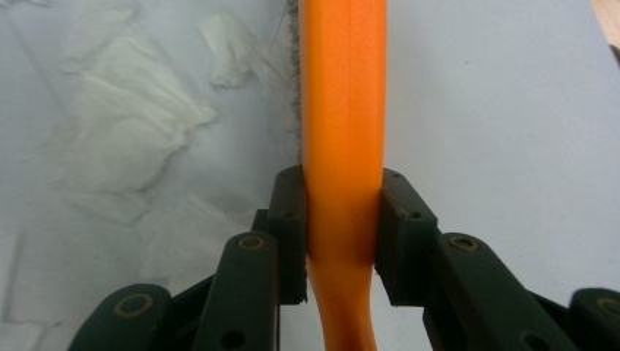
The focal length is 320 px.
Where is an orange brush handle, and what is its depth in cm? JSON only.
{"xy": [341, 24], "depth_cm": 8.0}
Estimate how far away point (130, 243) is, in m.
0.14
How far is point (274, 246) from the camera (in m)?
0.07
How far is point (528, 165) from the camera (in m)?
0.19
